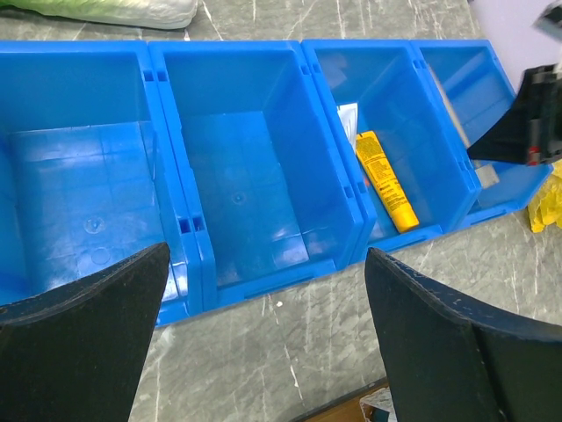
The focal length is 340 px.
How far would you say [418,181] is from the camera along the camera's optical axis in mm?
444

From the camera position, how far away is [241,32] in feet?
1.578

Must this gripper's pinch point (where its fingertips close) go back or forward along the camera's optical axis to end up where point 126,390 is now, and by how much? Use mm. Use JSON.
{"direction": "back", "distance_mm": 40}

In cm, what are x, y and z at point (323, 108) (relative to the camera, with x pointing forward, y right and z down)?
(34.5, 4.4, -10.5)

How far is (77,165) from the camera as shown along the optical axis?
35.4 cm

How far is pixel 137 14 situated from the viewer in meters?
0.394

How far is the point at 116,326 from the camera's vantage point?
10.3 centimetres

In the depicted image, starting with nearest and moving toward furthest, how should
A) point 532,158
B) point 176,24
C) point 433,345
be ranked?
point 433,345
point 532,158
point 176,24

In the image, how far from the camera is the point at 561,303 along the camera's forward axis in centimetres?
53.1

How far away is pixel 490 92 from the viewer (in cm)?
48.5

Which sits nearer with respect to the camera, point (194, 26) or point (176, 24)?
point (176, 24)

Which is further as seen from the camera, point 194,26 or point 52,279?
point 194,26

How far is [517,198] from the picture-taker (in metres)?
0.479

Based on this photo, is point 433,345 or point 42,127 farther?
point 42,127

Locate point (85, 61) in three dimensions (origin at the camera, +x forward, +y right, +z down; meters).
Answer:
(0.286, -0.164, -0.127)

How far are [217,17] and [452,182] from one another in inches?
15.01

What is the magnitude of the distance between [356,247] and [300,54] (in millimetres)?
206

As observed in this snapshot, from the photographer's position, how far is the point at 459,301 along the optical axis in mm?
88

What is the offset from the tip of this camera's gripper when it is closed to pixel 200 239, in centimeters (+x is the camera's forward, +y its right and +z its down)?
(11.4, -5.5, 0.2)

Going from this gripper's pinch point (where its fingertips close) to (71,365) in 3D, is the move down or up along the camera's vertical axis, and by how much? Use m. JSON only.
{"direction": "down", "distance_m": 0.019}

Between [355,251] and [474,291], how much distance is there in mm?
248

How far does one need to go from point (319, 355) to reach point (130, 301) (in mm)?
312

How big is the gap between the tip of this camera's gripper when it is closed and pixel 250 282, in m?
0.185

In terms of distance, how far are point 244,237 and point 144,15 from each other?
11.21 inches

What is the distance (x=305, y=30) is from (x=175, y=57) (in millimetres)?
286

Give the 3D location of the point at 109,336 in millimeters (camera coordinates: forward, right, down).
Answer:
(99, -49, 36)

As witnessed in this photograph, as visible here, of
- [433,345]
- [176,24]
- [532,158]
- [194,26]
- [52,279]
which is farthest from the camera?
[194,26]
